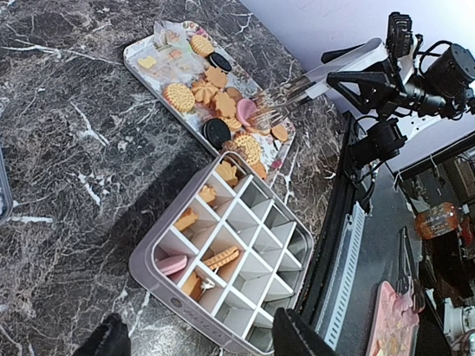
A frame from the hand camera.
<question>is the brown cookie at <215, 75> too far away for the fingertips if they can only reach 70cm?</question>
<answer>no</answer>
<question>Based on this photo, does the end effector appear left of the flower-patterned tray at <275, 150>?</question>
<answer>yes</answer>
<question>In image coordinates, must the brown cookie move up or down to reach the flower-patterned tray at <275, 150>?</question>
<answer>down</answer>
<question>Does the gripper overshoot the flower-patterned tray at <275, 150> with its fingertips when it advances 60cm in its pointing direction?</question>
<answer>yes</answer>
